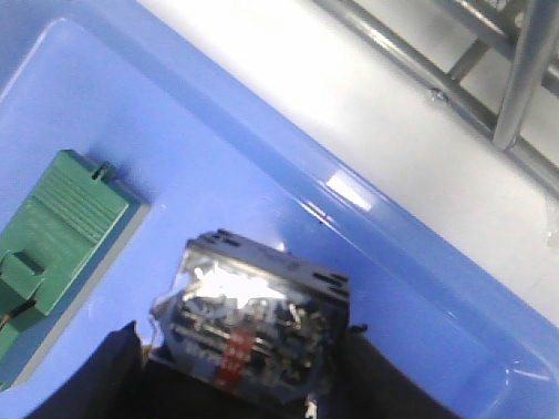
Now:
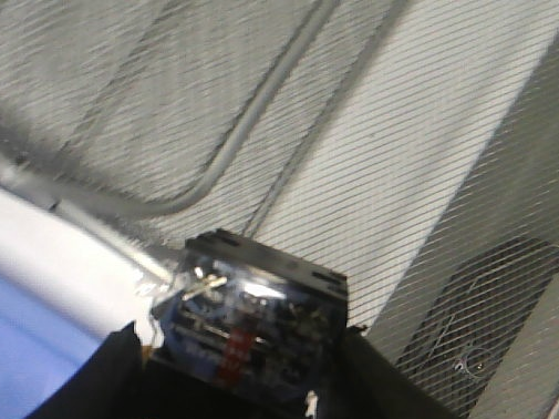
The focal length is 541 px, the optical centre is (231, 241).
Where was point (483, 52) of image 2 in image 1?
out of view
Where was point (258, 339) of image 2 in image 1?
moved
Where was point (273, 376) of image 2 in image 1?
moved
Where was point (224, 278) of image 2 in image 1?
moved
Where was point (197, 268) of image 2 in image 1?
moved
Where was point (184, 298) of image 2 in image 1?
moved
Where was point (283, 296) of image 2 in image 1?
moved
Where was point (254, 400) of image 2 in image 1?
moved
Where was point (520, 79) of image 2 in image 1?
out of view
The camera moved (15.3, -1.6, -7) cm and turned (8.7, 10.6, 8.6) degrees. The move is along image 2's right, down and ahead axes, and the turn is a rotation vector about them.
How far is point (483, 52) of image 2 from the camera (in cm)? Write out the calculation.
Same point in image 1: out of view, so can't triangulate
Depth by eye ~ 34.1 cm
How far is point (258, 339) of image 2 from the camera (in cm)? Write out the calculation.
Same point in image 1: it moved, so can't triangulate
Depth by eye ~ 10.9 cm
